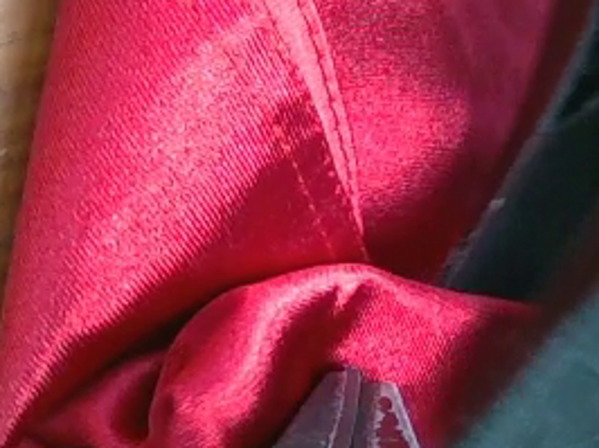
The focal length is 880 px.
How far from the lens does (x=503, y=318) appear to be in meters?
0.161

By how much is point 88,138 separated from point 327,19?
2.12 inches

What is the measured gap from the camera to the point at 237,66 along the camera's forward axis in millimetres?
132

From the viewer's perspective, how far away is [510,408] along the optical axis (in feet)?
0.457

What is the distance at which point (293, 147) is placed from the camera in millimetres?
142

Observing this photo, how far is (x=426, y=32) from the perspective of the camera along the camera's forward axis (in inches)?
6.79

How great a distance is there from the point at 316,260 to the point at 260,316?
22mm

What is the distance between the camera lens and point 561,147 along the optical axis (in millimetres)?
153

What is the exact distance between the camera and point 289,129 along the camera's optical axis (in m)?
0.140

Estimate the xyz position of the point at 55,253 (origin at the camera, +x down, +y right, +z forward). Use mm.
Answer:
(4, -31, 116)

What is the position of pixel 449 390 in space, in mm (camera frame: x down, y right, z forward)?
(31, 28, 159)

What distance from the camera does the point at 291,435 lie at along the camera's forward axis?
115 millimetres

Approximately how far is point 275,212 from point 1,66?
0.154 feet

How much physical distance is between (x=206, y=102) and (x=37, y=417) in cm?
4.9

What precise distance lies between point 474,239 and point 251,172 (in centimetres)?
4.8

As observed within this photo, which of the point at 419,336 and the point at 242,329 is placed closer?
the point at 242,329

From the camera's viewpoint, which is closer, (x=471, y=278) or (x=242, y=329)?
(x=242, y=329)

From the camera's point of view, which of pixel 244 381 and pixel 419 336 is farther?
pixel 419 336

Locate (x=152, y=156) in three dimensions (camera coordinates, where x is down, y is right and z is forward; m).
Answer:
(-0.009, -0.020, 0.124)

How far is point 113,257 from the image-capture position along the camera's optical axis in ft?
0.399

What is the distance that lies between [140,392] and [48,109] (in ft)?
0.139
